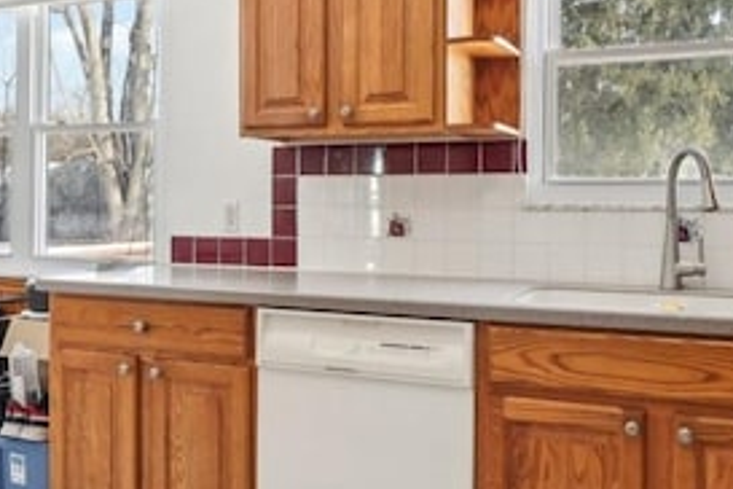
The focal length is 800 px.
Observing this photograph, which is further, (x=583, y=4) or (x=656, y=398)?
(x=583, y=4)

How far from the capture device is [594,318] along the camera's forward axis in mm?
1906

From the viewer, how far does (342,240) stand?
286 cm

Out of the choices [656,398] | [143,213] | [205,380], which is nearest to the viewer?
[656,398]

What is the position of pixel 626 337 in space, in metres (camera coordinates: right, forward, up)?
(0.60, 1.89, -0.21)

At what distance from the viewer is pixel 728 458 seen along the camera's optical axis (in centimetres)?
183

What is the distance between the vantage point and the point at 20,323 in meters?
2.98

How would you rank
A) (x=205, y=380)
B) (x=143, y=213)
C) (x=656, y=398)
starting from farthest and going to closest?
1. (x=143, y=213)
2. (x=205, y=380)
3. (x=656, y=398)

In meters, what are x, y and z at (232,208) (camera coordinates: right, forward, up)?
(-0.52, 3.07, 0.14)

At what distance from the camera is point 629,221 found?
2.48 metres

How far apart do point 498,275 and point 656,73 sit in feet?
2.64

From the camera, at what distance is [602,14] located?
2594mm

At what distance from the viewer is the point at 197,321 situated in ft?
7.65

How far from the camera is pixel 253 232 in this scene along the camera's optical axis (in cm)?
304

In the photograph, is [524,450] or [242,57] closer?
[524,450]

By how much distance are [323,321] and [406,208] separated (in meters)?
0.71

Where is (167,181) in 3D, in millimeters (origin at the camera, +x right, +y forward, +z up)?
(-800, 3193, 257)

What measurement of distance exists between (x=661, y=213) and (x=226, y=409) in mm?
1415

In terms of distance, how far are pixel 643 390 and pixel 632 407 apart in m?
0.05

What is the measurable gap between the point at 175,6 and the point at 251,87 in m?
0.80

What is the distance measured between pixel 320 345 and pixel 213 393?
0.38 m

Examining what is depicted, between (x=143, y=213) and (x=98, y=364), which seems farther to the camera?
(x=143, y=213)

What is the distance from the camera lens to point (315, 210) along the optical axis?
2.90 metres
